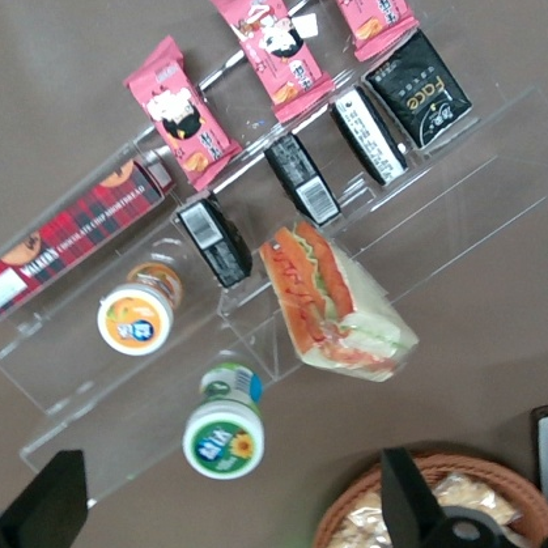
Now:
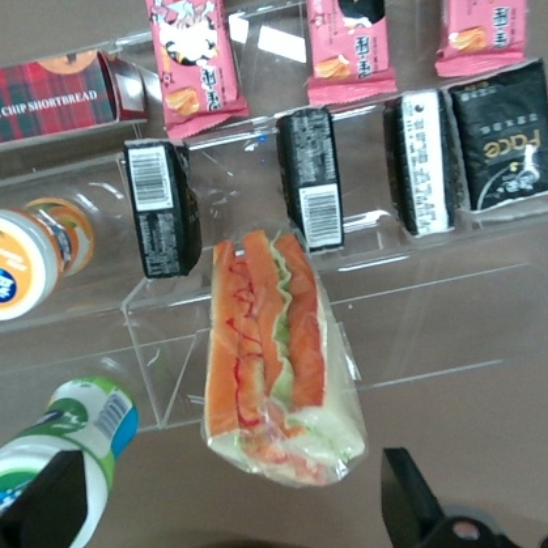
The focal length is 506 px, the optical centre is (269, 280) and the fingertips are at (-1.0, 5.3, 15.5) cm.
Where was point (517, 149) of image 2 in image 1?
[430, 95]
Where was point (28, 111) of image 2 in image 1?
[107, 217]
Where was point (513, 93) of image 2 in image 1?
[409, 60]
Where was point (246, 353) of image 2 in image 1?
[304, 303]
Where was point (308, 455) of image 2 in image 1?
[366, 347]
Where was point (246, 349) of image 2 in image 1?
[303, 301]
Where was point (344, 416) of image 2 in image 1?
[374, 314]
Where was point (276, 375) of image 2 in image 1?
[324, 307]
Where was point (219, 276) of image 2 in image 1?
[269, 266]
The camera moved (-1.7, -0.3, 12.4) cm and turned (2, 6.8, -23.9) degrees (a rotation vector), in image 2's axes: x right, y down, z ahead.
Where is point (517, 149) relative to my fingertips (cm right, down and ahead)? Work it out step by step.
Match in image 1: (430, 95)
Lens distortion: small
With the camera's turn undone = (430, 95) rotated by (-2, -6.8, 23.9) degrees = (420, 186)
Disparity in x = 420 − 517 = -97 px
Pixels from centre = 420 − 269 = 151 px
Depth = (focal length × move right − pixels from centre × move ahead) / disparity = (506 × (-1.7) − 151 × 12.4) / (-97) = (-860.2 − 1872.4) / (-97) = -2732.6 / (-97) = 28.2 cm
Right of the camera ≈ 13.9 cm
Down from the camera ≈ -7.4 cm
From the fingertips = (right, down, depth) − fingertips = (13.9, -7.4, 28.2) − (-1.0, 5.3, 15.5) = (14.9, -12.7, 12.7) cm
Between the fingers? no
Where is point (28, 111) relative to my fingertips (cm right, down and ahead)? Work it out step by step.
Match in image 1: (107, 217)
Lens distortion: small
With the camera's turn undone = (107, 217) rotated by (-2, -6.8, 23.9) degrees = (79, 157)
Disparity in x = 79 − 28 = 51 px
Pixels from centre = 79 − 269 = -190 px
Depth = (focal length × move right − pixels from centre × move ahead) / disparity = (506 × (-1.7) − (-190) × 12.4) / 51 = (-860.2 − (-2356)) / 51 = 1495.8 / 51 = 29.3 cm
Right of the camera ≈ -14.2 cm
Down from the camera ≈ -9.9 cm
From the fingertips = (right, down, depth) − fingertips = (-14.2, -9.9, 29.3) − (-1.0, 5.3, 15.5) = (-13.2, -15.2, 13.8) cm
Between the fingers? no
